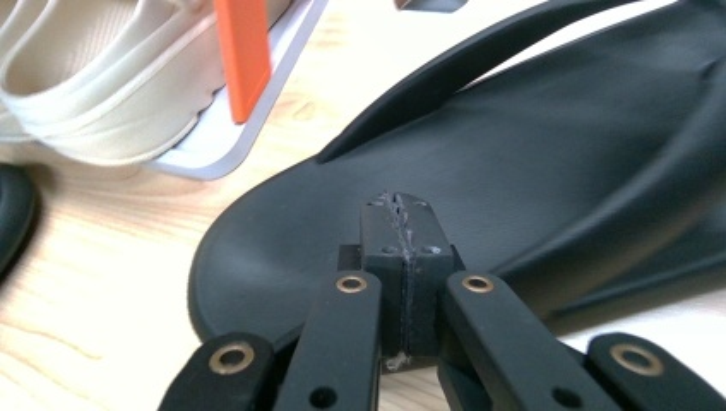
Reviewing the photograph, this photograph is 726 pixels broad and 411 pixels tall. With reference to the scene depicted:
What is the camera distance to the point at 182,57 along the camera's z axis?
19.0 cm

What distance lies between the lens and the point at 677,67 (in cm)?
15.3

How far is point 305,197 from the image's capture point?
0.164 meters

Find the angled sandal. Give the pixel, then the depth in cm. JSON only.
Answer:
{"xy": [547, 146], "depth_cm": 15.5}

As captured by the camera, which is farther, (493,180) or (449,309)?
(493,180)

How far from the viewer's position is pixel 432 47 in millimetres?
212

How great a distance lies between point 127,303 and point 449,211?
0.526 feet

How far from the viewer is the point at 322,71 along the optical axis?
224mm

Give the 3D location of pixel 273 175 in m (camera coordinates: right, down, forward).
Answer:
(-0.047, -0.016, 0.196)

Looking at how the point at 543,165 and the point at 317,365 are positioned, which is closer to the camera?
the point at 317,365

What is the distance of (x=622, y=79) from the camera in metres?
0.160

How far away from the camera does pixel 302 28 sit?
0.232 m

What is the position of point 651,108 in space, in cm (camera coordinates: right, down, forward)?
(11.2, -3.7, 14.3)

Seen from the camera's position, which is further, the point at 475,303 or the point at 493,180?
the point at 493,180

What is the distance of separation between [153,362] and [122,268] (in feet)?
0.184

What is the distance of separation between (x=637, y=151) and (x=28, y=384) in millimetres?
279

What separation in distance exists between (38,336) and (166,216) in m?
0.083

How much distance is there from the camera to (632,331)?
4.38 inches
